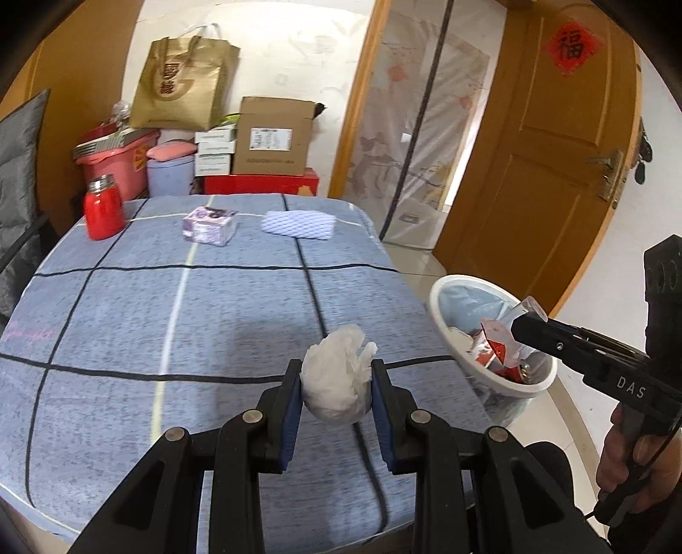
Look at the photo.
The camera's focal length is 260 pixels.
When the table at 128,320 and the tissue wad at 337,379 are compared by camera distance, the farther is the table.
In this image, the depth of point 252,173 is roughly 0.76 meters.
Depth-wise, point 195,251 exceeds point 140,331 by 0.12 meters.
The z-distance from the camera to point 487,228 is 1.11 meters.
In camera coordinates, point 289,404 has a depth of 0.09 meters.
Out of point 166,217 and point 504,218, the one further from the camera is point 504,218.
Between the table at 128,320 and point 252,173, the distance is 0.70 meters.
